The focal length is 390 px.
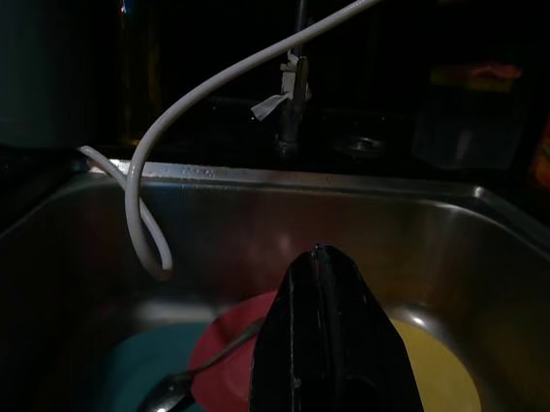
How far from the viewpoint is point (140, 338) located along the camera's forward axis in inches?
18.98

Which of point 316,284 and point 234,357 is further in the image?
point 234,357

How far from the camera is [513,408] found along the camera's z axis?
0.398m

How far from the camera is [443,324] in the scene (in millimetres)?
501

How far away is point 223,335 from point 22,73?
0.365m

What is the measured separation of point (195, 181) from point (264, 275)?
6.10 inches

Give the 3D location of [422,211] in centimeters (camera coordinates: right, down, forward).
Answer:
(18.8, 0.6, 48.8)

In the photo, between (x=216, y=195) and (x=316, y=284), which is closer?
(x=316, y=284)

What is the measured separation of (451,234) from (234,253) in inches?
10.87

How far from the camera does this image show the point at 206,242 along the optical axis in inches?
19.57

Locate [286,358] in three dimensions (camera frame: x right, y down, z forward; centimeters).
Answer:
(0.2, 2.7, 7.0)

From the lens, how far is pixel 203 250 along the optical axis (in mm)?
501

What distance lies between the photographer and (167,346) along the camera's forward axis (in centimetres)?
47.7

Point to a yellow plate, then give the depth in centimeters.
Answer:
[440,382], 44.3 centimeters

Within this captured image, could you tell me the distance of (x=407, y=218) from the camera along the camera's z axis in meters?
0.493

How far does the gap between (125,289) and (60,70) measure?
10.37 inches

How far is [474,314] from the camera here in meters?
0.461

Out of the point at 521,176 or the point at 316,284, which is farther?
the point at 521,176
